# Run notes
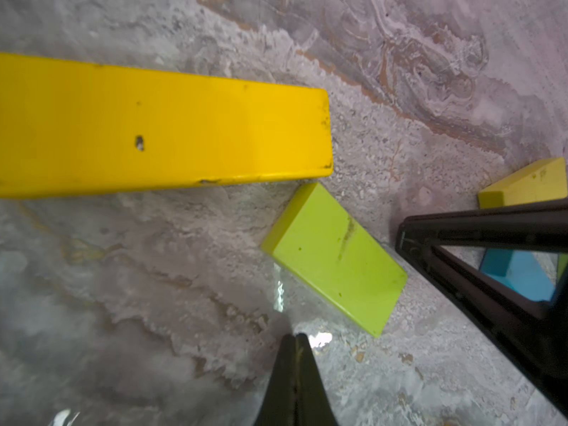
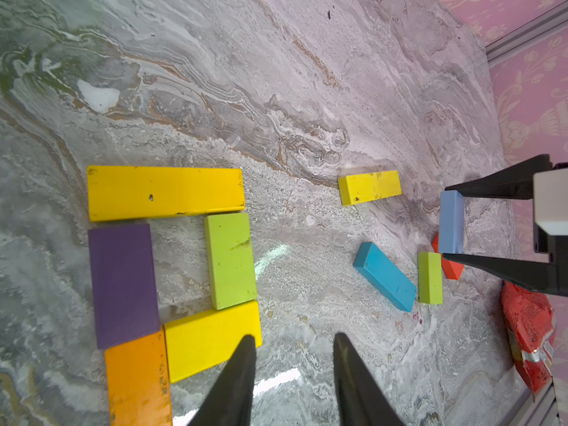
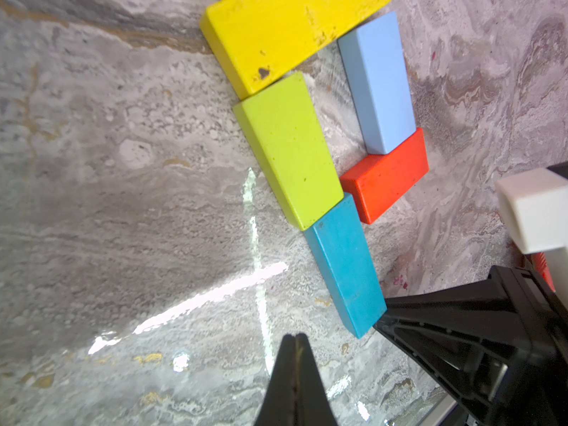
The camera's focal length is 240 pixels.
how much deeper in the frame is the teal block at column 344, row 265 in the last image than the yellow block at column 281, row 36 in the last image approx. 42 millimetres
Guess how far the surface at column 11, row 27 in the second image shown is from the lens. approx. 140 millimetres
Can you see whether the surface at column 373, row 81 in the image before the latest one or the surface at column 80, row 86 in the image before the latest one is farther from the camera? the surface at column 373, row 81 in the image before the latest one
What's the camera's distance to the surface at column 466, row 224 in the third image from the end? approx. 90 millimetres
